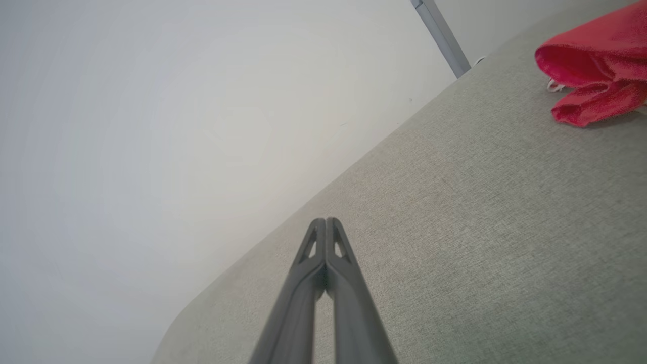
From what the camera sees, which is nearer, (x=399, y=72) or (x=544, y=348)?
(x=544, y=348)

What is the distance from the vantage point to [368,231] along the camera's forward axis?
28.5 centimetres

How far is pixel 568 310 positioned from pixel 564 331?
0.039 ft

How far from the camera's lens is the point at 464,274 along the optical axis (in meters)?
0.182

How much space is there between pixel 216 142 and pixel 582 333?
50.0cm

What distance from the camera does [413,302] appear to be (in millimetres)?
198

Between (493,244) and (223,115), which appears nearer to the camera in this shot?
(493,244)

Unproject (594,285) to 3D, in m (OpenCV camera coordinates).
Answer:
(0.148, 0.055, 0.128)

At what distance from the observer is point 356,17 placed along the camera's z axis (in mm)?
450

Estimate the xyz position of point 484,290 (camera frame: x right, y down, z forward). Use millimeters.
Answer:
(110, 73, 167)

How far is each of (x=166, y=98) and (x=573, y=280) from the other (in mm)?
540

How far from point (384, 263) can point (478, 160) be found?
0.133m

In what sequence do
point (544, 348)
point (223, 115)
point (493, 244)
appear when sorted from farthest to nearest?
point (223, 115) → point (493, 244) → point (544, 348)

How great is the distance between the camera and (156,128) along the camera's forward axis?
43.4cm

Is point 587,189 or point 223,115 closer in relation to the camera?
point 587,189

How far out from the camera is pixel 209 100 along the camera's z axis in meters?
0.435

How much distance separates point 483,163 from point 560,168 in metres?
0.059

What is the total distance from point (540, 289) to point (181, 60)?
1.734 ft

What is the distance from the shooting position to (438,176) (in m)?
0.261

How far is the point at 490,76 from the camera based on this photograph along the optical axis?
12.50 inches

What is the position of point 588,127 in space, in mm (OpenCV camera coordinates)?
(199, -43, 178)

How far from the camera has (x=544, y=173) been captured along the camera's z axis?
0.183m

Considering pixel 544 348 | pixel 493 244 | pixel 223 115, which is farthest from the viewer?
pixel 223 115
